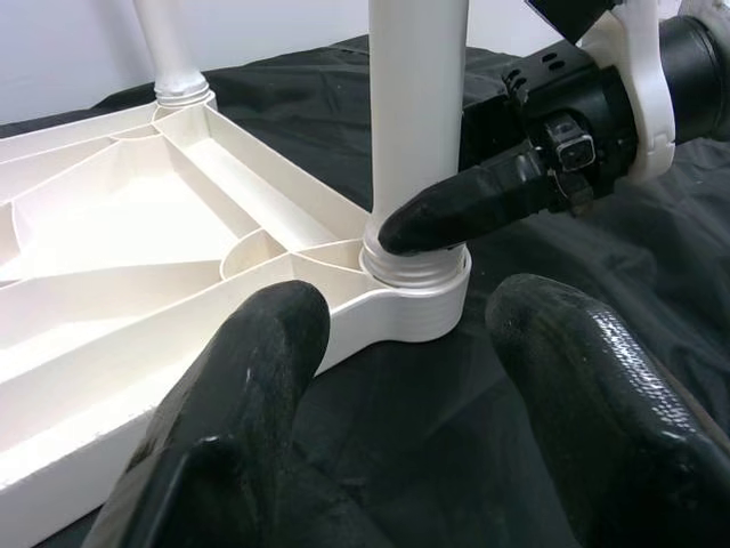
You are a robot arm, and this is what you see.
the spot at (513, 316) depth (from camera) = 0.083 m
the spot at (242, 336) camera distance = 0.068 m
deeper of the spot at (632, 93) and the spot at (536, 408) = The spot at (632, 93)
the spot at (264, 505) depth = 0.062 m
